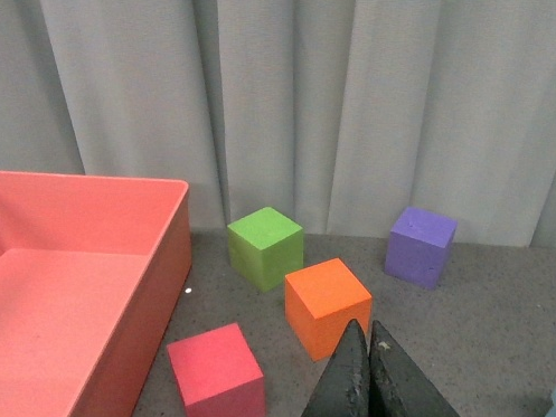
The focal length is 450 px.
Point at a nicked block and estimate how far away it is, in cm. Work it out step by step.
Position in the image: (217, 371)
Edge pixels: (181, 395), (261, 370)
Size in the image = √((261 − 181)² + (395 − 370)²) = 84 px
Actual size ≈ 5.8 cm
Distance from the camera = focal length × actual size ÷ size in the image = 450 × 5.8 ÷ 84 = 31.1 cm
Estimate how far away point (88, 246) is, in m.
0.52
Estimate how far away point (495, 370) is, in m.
0.42
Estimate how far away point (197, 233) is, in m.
0.58
